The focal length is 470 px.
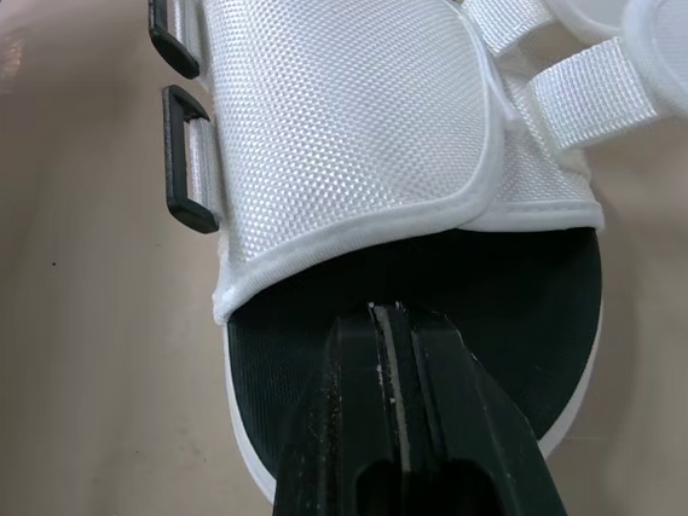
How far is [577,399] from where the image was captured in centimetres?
10.6

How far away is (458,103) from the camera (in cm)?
11.0

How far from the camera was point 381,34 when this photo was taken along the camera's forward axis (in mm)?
115

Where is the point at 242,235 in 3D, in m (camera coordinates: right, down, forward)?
(-0.021, -0.005, 0.099)

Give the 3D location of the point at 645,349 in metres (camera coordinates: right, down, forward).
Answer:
(0.076, 0.023, 0.117)

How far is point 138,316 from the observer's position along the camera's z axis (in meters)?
0.133

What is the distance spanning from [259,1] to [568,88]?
77 millimetres

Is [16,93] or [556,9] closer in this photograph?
[556,9]

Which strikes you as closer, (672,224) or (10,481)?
(10,481)

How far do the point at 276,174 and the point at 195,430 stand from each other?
0.065 metres

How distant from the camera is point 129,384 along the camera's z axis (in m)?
0.121

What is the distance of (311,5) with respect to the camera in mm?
115

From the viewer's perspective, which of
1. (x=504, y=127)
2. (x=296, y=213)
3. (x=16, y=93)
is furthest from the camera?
(x=16, y=93)

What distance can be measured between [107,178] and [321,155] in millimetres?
104

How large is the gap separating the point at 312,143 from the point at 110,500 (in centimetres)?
9.2

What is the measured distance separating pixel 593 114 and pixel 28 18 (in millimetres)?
262

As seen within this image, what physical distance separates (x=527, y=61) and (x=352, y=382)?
0.107 metres

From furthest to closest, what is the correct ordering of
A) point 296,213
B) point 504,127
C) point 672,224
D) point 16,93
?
point 16,93 > point 672,224 > point 504,127 > point 296,213

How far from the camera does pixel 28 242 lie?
0.150 meters

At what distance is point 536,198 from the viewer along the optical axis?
0.110 m

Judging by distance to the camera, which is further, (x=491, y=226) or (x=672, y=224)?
(x=672, y=224)

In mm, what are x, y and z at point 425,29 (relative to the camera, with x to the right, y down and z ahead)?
(20, -58, 121)

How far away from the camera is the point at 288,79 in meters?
0.107
